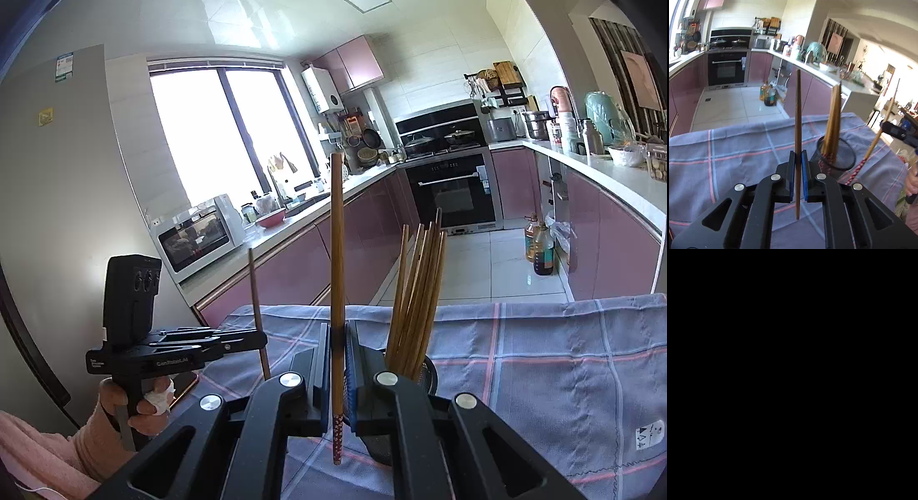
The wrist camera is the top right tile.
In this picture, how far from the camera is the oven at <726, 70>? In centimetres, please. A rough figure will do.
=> 177
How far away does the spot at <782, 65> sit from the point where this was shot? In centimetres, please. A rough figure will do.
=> 159
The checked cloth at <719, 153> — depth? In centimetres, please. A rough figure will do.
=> 25
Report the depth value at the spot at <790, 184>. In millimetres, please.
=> 74
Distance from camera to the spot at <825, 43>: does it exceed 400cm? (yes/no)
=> no
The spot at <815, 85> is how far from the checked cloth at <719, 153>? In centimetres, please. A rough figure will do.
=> 96
